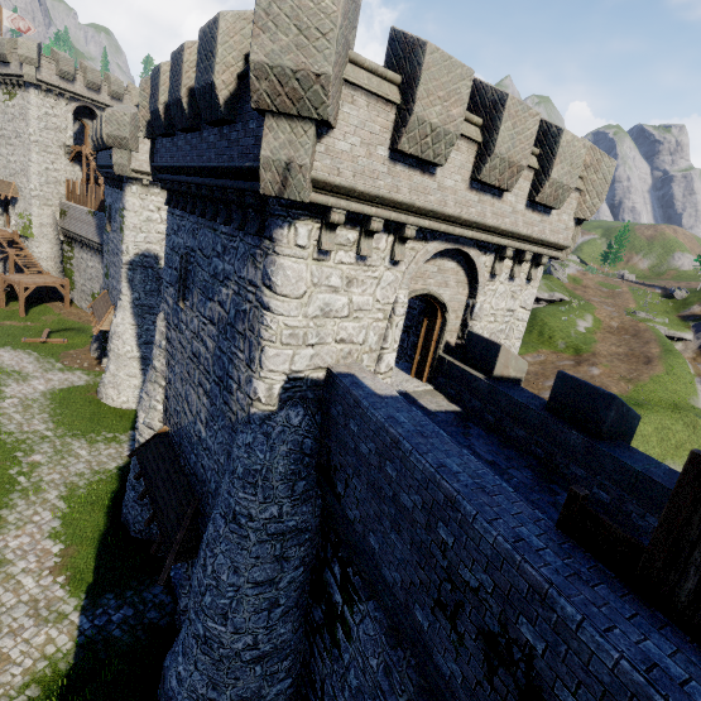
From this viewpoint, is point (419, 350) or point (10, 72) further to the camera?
point (10, 72)

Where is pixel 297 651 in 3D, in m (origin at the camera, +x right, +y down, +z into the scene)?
(-1.42, 8.10, 11.27)

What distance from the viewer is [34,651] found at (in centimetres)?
1245

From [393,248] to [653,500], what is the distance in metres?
6.92

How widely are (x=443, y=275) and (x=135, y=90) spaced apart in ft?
162

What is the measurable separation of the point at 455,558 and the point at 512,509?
1.02m

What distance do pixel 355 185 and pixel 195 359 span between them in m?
7.71

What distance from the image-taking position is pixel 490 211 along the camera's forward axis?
10156 millimetres

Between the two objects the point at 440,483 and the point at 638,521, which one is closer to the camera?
the point at 440,483

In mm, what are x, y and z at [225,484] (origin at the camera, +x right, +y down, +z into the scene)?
(-2971, 3174, 9842)

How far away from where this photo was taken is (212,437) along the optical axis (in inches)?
446

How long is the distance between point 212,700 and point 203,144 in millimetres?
13634

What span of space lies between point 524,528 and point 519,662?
1371 millimetres

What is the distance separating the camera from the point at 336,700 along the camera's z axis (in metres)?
9.64

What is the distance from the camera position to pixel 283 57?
20.2ft

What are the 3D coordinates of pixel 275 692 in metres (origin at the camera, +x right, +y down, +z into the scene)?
(-1.91, 8.81, 10.82)

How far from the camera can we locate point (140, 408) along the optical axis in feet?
55.0

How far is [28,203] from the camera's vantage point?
130 ft

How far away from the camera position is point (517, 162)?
9.33 m

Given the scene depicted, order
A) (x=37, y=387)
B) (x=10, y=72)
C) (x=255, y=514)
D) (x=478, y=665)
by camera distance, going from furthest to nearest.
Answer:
1. (x=10, y=72)
2. (x=37, y=387)
3. (x=255, y=514)
4. (x=478, y=665)

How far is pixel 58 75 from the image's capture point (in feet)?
122

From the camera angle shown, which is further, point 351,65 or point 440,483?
point 351,65

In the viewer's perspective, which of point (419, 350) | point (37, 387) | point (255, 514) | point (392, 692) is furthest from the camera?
point (37, 387)
